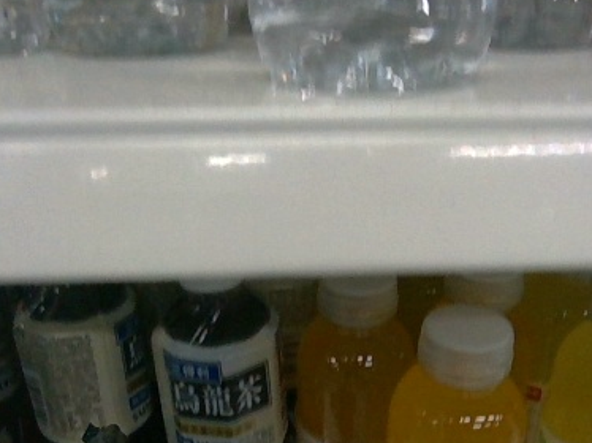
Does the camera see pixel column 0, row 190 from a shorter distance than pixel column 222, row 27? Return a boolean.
true
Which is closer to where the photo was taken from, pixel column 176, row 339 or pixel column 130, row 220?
pixel column 130, row 220
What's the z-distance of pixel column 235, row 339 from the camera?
28.5 centimetres
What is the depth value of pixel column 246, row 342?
28.6 centimetres
